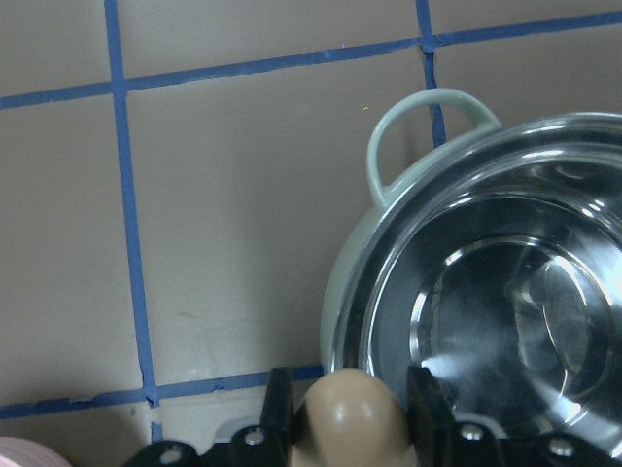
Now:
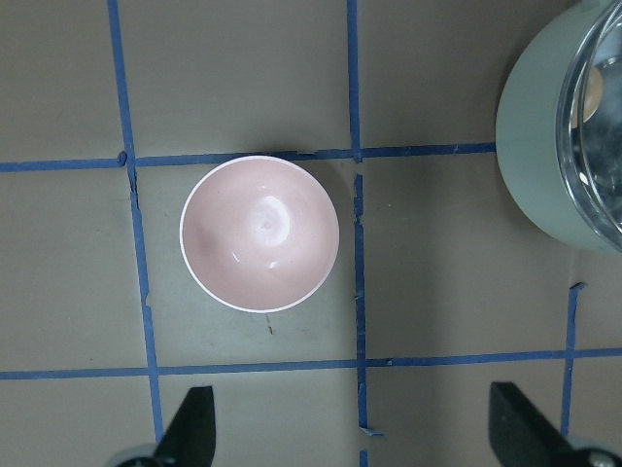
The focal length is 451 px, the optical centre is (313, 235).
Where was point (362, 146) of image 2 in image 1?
[157, 383]
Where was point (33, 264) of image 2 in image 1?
out of view
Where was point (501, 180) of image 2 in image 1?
hidden
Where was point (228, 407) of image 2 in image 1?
out of view
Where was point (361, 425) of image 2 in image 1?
out of view
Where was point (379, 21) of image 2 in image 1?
[163, 222]
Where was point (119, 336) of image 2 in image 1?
out of view
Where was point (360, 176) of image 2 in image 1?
[156, 425]
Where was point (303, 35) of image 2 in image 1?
[68, 248]
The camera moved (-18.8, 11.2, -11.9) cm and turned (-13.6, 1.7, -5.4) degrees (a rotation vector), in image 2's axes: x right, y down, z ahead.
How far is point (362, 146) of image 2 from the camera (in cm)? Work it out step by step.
Match in image 1: (157, 383)
Lens distortion: small
Without the rotation = (157, 383) rotated by (13.6, -1.7, 5.4) degrees = (141, 257)
Shift in x = 141 - 362 = -221 px
Pixels from centre = 141 - 313 = -172 px
Depth = (focal length · move right - pixels from centre · move ahead) / shift = (451 · (-18.8) - (-172) · (-11.9)) / (-221) = (-8478.8 - 2046.8) / (-221) = -10525.6 / (-221) = 47.6 cm
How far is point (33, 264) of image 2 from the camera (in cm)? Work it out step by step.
Match in image 1: out of view, so can't triangulate
Depth by eye ≈ 49.8 cm
